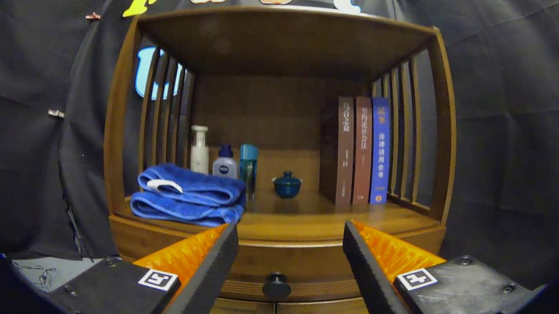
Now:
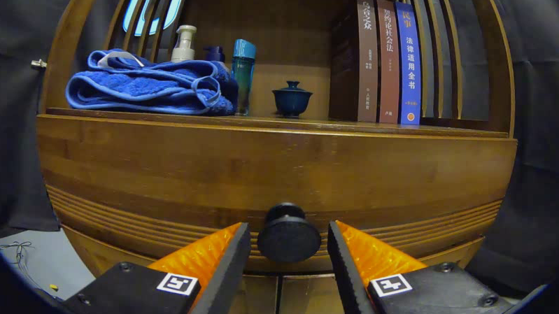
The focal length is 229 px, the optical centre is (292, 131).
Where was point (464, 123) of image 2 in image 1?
[416, 208]
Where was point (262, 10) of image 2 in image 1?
[261, 98]
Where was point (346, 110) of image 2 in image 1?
[330, 188]
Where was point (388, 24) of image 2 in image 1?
[364, 123]
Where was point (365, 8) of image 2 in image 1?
[345, 110]
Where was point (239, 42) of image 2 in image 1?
[244, 146]
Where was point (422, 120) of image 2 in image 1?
[389, 198]
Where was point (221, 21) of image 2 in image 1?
[225, 104]
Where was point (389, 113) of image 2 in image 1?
[361, 197]
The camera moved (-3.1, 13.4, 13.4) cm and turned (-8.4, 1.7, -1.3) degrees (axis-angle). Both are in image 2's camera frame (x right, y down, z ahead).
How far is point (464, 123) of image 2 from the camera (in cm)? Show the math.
Same point in image 1: (416, 208)
Lens distortion: too large to triangulate
Estimated depth ~ 26.9 cm
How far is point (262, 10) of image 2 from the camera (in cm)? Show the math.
Same point in image 1: (261, 98)
Lens distortion: too large to triangulate
Estimated depth ~ 48.5 cm
